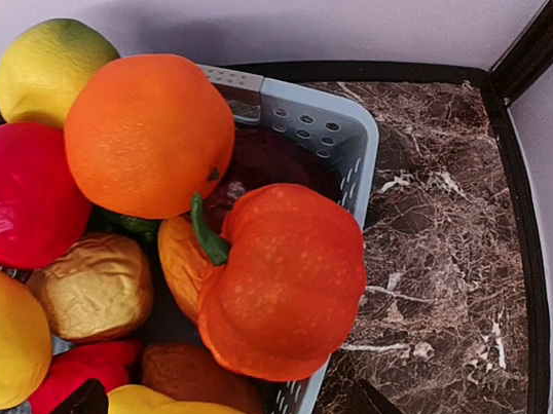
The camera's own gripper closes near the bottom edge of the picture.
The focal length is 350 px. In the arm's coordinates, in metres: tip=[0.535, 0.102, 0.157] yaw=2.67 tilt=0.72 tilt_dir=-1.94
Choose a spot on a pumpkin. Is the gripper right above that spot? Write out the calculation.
Pumpkin: pixel (282, 289)
Going straight down, the gripper lands at: (246, 355)
Error right in the image ≈ 0.016 m
Error up in the image ≈ 0.034 m
Image right, in the arm's axes = (cos(yaw), sin(yaw)) = (cos(2.67), sin(2.67)) = (-0.891, 0.454)
Image up, in the arm's axes = (-sin(yaw), cos(yaw)) = (-0.454, -0.891)
Move = error right × image right + error up × image up = 0.016 × (-0.891, 0.454) + 0.034 × (-0.454, -0.891) = (-0.030, -0.023) m
Goal = tip + move = (0.535, 0.102) + (-0.030, -0.023) = (0.505, 0.079) m
Distance to move = √((-0.030)² + (-0.023)²) = 0.038 m
Lined up (within 0.02 m)? 0.038 ≥ 0.02, so no
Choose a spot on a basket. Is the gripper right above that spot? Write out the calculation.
Basket: pixel (330, 124)
Going straight down, the gripper lands at: (246, 355)
Error right in the image ≈ 0.050 m
Error up in the image ≈ 0.124 m
Image right, in the arm's axes = (cos(yaw), sin(yaw)) = (cos(2.67), sin(2.67)) = (-0.891, 0.454)
Image up, in the arm's axes = (-sin(yaw), cos(yaw)) = (-0.454, -0.891)
Move = error right × image right + error up × image up = 0.050 × (-0.891, 0.454) + 0.124 × (-0.454, -0.891) = (-0.101, -0.088) m
Goal = tip + move = (0.535, 0.102) + (-0.101, -0.088) = (0.434, 0.014) m
Distance to move = √((-0.101)² + (-0.088)²) = 0.134 m
Lined up (within 0.02 m)? 0.134 ≥ 0.02, so no
